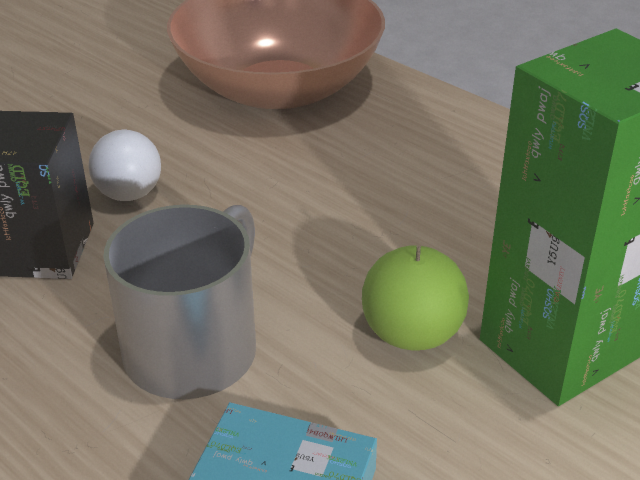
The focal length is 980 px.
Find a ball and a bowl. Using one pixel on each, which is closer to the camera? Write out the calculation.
Ball: at (124, 165), depth ~ 70.1 cm
Bowl: at (276, 47), depth ~ 91.0 cm
Comparison: 70.1 < 91.0
Closer to the camera: ball
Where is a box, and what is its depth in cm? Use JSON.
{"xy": [569, 219], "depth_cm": 50.6}
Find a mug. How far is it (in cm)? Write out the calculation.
Position in the image: (189, 323)
Opposite edges: (179, 205), (180, 398)
Span in pixels = sqrt((180 - 179)**2 + (398 - 205)**2) = 193 px
Actual span ~ 11.5 cm
Distance from the camera = focal length * actual span / span in pixels = 980 * 11.5 / 193 = 58.4 cm
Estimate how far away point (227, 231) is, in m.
0.59
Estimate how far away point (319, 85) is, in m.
0.79
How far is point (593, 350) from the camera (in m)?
0.56
